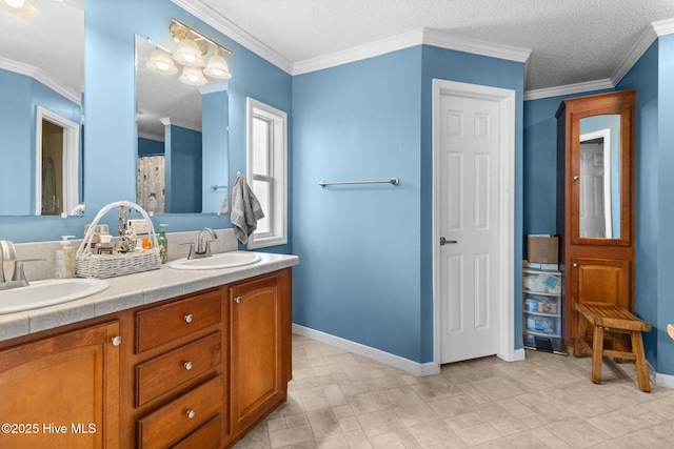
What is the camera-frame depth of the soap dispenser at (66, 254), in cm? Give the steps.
Opposite edges: (65, 235), (64, 278)
Real span across the view ~ 17.4 cm
Span in the image = sqrt((65 - 64)**2 + (278 - 235)**2) = 43 px
Focal length ~ 330 px
Depth = focal length * real span / span in the image = 330 * 17.4 / 43 = 133.5 cm
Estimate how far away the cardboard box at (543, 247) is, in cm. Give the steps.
Opposite edges: (526, 249), (559, 249)
Real span across the view ~ 30.1 cm
Span in the image = 559 - 526 = 33 px
Depth = focal length * real span / span in the image = 330 * 30.1 / 33 = 301.0 cm
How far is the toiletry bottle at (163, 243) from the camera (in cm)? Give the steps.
Opposite edges: (162, 223), (162, 263)
Real span across the view ~ 21.3 cm
Span in the image = 263 - 223 = 40 px
Depth = focal length * real span / span in the image = 330 * 21.3 / 40 = 175.7 cm
